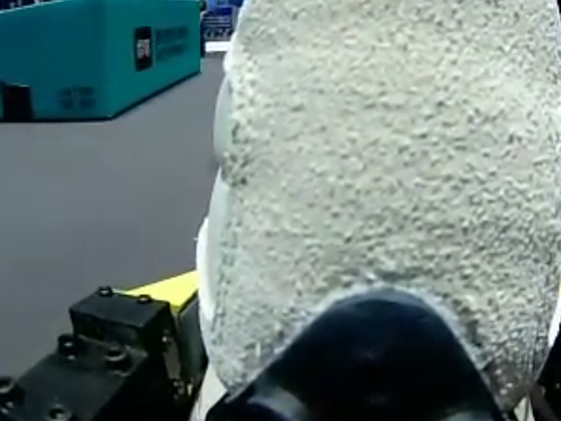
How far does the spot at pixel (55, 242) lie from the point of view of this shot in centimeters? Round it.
~20cm
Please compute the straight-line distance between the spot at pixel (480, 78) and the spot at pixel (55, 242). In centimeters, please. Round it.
~22cm
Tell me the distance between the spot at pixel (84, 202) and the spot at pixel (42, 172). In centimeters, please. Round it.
~9cm
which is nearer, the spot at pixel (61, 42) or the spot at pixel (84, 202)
the spot at pixel (84, 202)
